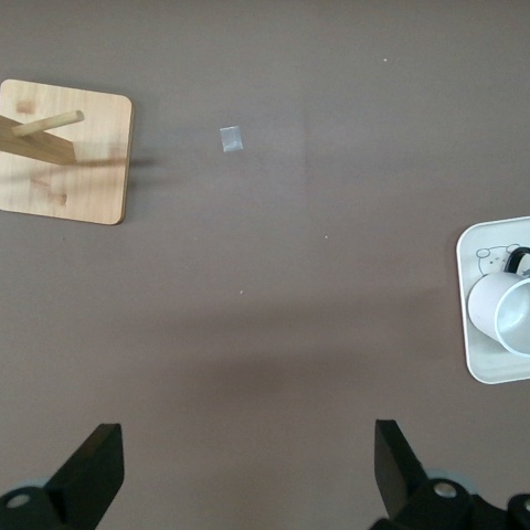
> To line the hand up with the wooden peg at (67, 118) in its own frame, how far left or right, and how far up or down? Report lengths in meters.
left 0.180; up 0.179
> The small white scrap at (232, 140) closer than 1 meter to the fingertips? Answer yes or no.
Yes.
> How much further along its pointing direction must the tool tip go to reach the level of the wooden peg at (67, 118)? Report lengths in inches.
9.2
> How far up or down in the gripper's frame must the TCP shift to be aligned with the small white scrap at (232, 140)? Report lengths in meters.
up 0.193
